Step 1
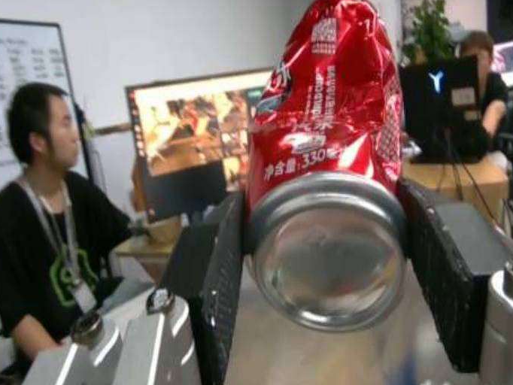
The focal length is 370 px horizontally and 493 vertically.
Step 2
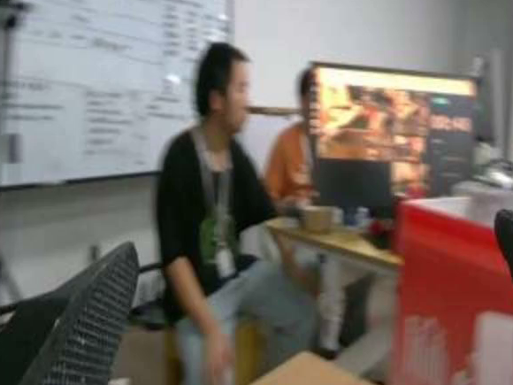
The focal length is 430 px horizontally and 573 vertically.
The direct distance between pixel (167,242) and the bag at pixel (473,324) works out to 4.6 feet.
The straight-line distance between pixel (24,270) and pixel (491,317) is 8.1 feet.
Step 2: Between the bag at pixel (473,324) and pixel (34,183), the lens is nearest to the bag at pixel (473,324).
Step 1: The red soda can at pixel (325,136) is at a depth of 0.4 feet.
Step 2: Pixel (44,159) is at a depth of 7.0 feet.
